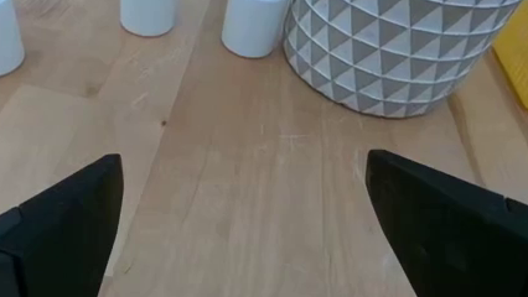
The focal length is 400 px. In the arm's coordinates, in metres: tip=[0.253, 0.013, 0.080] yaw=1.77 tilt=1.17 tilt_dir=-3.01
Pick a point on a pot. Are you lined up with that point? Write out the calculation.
Pot: pixel (400, 4)
Where the gripper would land if lowered straight down: (197, 292)
Offset right in the image ≈ 0.095 m
Offset up in the image ≈ 0.120 m
Image right, in the arm's axes = (cos(yaw), sin(yaw)) = (cos(1.77), sin(1.77)) = (-0.198, 0.980)
Image up, in the arm's axes = (-sin(yaw), cos(yaw)) = (-0.980, -0.198)
Move = offset right × image right + offset up × image up = 0.095 × (-0.198, 0.980) + 0.120 × (-0.980, -0.198) = (-0.136, 0.069) m
Goal = tip + move = (0.253, 0.013) + (-0.136, 0.069) = (0.117, 0.082) m
Distance to move = √((-0.136)² + 0.069²) = 0.153 m
Lined up (within 0.02 m)? 0.153 ≥ 0.02, so no
